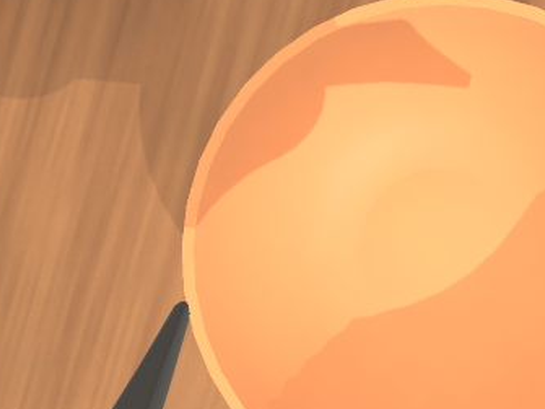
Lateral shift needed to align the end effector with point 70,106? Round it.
Left: 11 cm.

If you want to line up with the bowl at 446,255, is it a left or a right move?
Right.

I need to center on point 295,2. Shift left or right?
Left.

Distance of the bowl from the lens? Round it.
20 cm.

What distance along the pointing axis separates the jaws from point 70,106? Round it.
11 cm.

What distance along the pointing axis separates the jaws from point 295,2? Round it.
12 cm.

